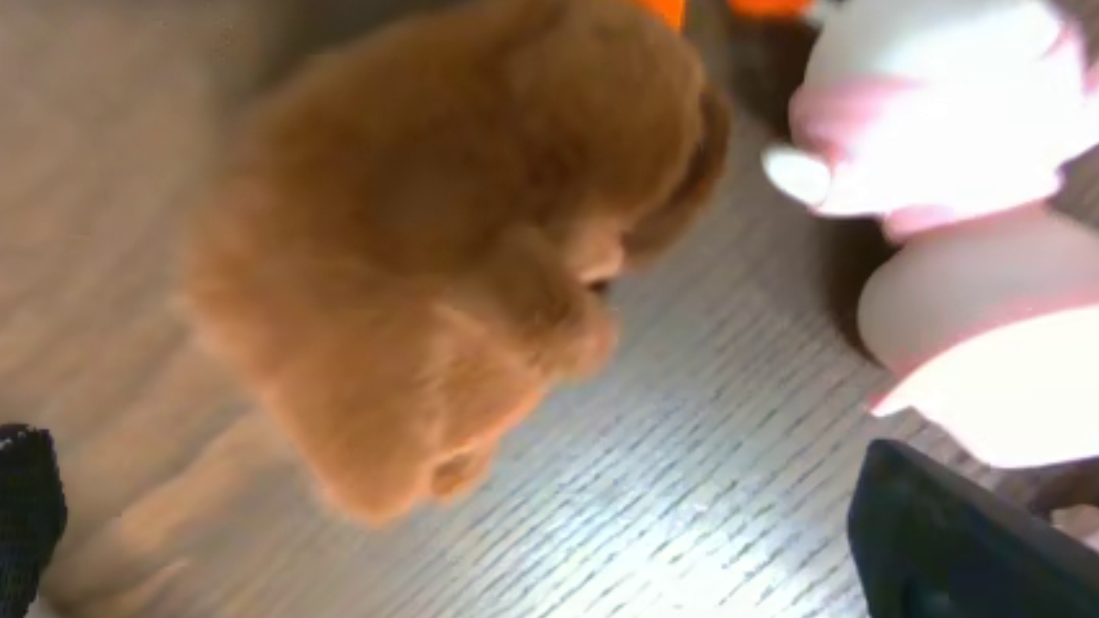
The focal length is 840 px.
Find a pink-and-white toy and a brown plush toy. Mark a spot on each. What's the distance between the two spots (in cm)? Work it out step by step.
Pink-and-white toy: at (983, 223), depth ≈ 16.7 cm
Brown plush toy: at (453, 236), depth ≈ 14.7 cm
Offset across the image ≈ 10.7 cm
Depth offset = 16.7 − 14.7 = 2.0 cm
Total distance = √(offset across the image² + depth offset²) = √(10.7² + 2.0²) = 10.9 cm
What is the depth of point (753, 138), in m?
0.209
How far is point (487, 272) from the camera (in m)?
0.143
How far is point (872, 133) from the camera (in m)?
0.167
